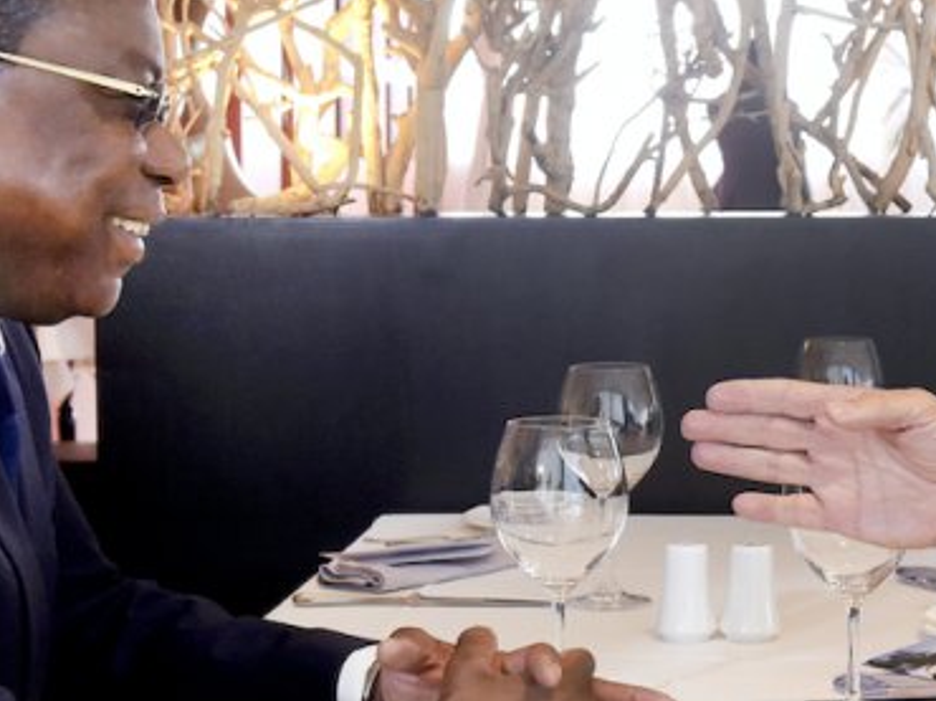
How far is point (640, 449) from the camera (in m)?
2.566
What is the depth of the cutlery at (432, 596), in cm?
245.1
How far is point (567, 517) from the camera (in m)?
1.836
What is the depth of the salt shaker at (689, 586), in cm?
224.0
